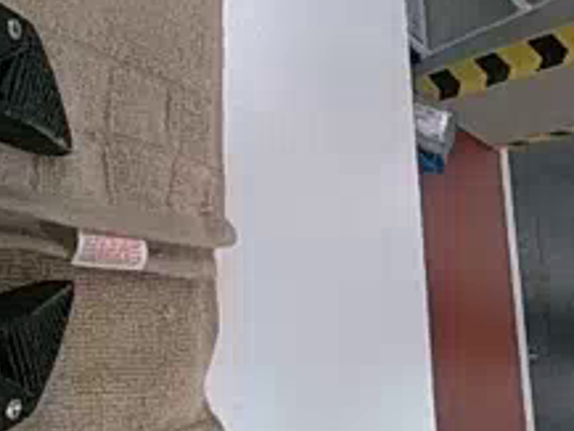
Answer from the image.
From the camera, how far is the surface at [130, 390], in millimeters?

Somewhere near 212 millimeters.

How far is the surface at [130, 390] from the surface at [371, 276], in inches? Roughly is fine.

~8 inches

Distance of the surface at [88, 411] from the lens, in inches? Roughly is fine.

8 inches or so.

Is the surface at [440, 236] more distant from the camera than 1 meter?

Yes.

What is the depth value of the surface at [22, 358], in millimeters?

Roughly 151 millimeters.

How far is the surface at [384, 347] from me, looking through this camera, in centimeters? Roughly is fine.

Roughly 36 centimeters from the viewpoint.

